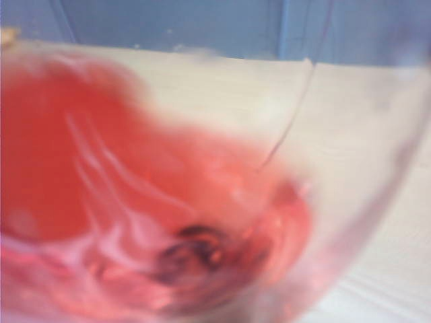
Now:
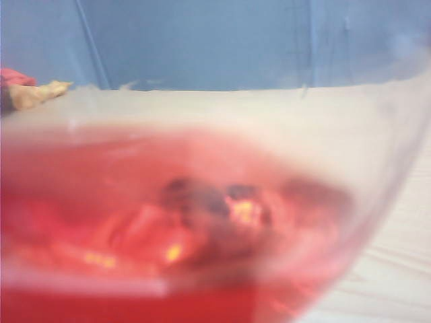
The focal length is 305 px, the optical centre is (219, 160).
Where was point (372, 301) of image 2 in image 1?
out of view
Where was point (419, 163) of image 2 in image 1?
[383, 161]
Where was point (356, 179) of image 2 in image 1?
[319, 183]
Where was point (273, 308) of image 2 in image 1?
out of view
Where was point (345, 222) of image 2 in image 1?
[305, 240]
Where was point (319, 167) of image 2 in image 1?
[283, 166]
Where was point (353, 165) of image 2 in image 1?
[317, 164]
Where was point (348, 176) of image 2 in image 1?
[312, 179]
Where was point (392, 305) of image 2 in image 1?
out of view
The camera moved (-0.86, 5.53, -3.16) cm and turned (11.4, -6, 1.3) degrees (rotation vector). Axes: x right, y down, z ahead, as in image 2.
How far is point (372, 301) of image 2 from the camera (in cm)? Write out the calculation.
In image 1: out of view, so can't triangulate
Estimated depth ≈ 19.7 cm
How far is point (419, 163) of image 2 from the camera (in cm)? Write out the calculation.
In image 1: (383, 161)
Lens distortion: small
Corrected for the turn = (383, 161) rotated by (-11.4, 6, -1.3) degrees = (432, 220)
Shift in y = 220 − 163 = 57 px
Pixels from centre = 220 − 160 = 60 px
Depth = (focal length × move down − pixels from centre × move ahead) / shift = (305 × 5.53 − 60 × (-3.16)) / 57 = (1686.65 − (-189.6)) / 57 = 1876.25 / 57 = 32.9 cm
